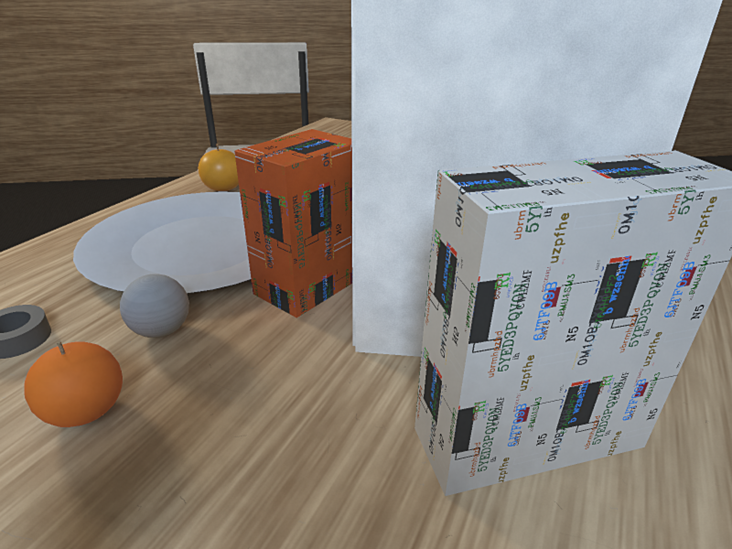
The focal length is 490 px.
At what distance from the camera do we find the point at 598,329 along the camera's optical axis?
0.265 meters

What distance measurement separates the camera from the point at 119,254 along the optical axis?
0.556 m

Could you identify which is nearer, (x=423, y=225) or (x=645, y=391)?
(x=645, y=391)

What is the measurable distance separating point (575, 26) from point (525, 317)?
0.575ft

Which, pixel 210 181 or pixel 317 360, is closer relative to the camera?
pixel 317 360

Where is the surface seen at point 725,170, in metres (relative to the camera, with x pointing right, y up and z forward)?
(0.189, 0.055, 0.257)

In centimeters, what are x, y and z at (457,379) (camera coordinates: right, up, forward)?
(4.9, -5.7, 26.4)

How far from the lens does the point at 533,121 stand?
0.313m

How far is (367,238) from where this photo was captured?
1.211 ft

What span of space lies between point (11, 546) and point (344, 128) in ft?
3.067

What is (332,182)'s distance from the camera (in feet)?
1.450

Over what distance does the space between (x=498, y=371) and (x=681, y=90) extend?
8.12 inches

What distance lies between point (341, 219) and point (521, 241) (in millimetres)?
270

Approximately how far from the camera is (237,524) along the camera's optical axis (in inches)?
11.46

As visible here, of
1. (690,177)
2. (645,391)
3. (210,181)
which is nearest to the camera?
(690,177)

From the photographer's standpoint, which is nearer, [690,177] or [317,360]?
[690,177]

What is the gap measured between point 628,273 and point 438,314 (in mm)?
100

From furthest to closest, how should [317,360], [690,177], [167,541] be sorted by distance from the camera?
1. [317,360]
2. [167,541]
3. [690,177]

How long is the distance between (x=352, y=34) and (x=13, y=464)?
14.12 inches

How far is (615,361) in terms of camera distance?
283 millimetres

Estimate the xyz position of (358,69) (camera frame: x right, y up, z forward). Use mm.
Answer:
(-5, 130, 308)

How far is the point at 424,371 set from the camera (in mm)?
317

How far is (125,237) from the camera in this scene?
23.34 inches
